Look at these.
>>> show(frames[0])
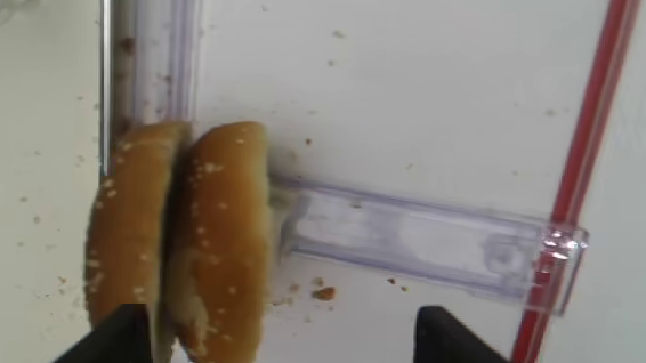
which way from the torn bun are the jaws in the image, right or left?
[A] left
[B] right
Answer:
[B] right
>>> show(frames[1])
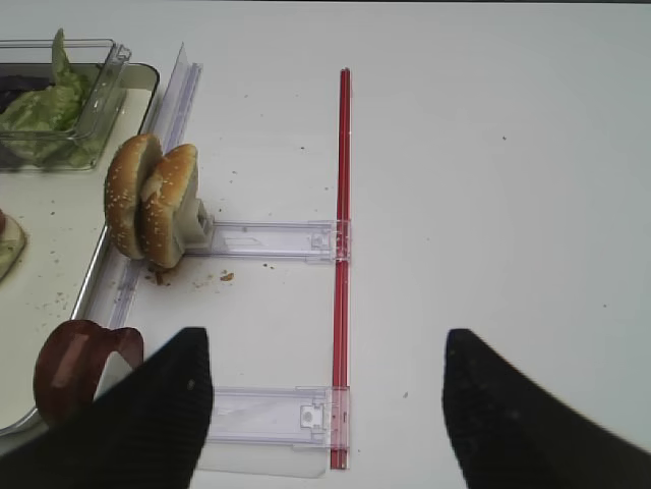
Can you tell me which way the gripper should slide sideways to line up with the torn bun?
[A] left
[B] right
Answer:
[A] left
